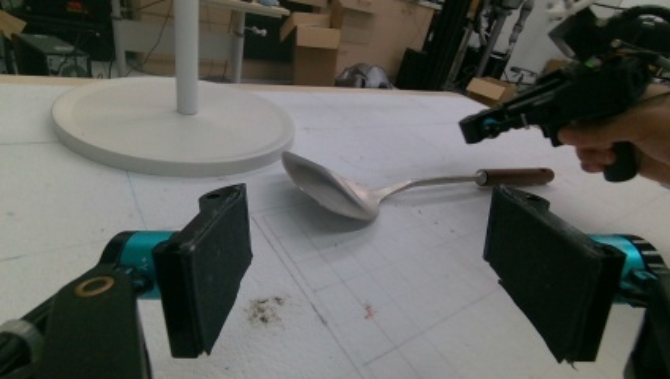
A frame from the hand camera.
[request] Depth estimate for pixel (x=133, y=106), please. (Unit: mm)
[reply] 322 millimeters
[request] What's the camera-distance offset of pixel (x=103, y=97) beyond pixel (x=308, y=218)? (Unit: mm)
[reply] 75 millimeters
[request] Which is closer to the camera if you compare pixel (x=539, y=146) and pixel (x=285, y=267)?
[reply] Pixel (x=285, y=267)
[request] camera to pixel (x=215, y=56) longer than camera to pixel (x=501, y=63)? Yes or no?
[reply] No
[request] Can you measure pixel (x=501, y=63) to pixel (x=285, y=267)? (Unit: mm)
[reply] 4126 millimeters
